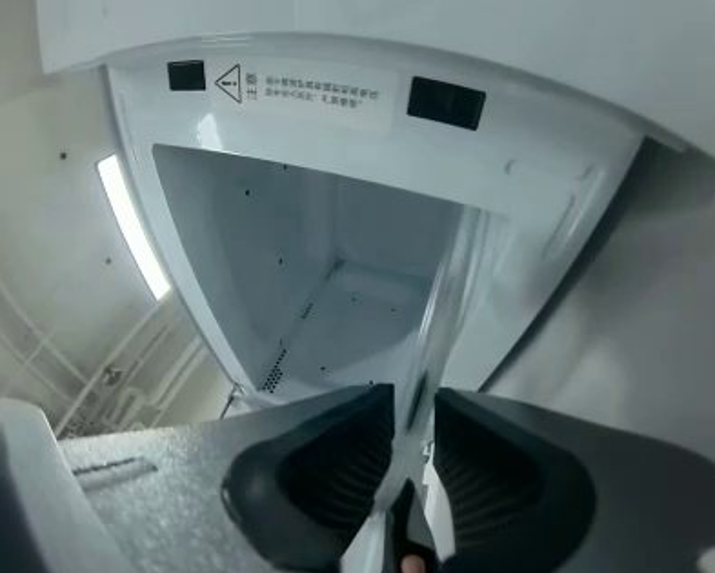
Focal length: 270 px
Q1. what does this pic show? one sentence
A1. A wrist-camera view of a black-fingered gripper in front of an open, empty white box-like compartment with a Chinese caution sticker on its frame.

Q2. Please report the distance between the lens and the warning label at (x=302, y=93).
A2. 2.6 inches

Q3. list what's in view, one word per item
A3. gripper, cabinet, label, light, pipes

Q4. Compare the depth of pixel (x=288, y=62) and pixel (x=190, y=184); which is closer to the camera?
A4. pixel (x=288, y=62)

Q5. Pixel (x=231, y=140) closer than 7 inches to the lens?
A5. yes

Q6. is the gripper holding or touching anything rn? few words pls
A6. Edge of a white panel, possibly the door

